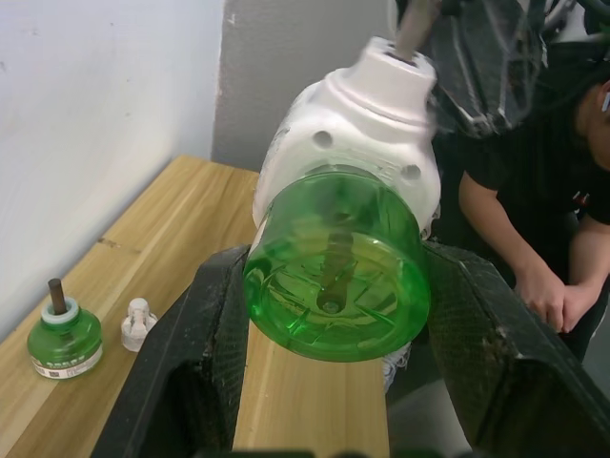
i need the depth for the heater near [368, 123]
Roughly is fine. Reply in plain English.
=> 9 centimetres, roughly.
i need the depth for the dark shirt near [535, 192]
Roughly is fine. Reply in plain English.
=> 78 centimetres, roughly.
i need the depth for the spot at [294, 437]
Roughly is fine. Reply in plain English.
=> 26 centimetres, roughly.
i need the depth for the small white cap near [139, 322]
Roughly is fine. Reply in plain English.
=> 28 centimetres, roughly.
i need the depth for the spot at [36, 108]
Roughly is fine. Reply in plain English.
=> 27 centimetres, roughly.
i need the depth for the spot at [513, 107]
Roughly is fine. Reply in plain English.
=> 8 centimetres, roughly.
What's the depth to the spot at [477, 355]? Roughly is fine. Reply in plain English.
=> The spot at [477, 355] sits about 7 centimetres away.
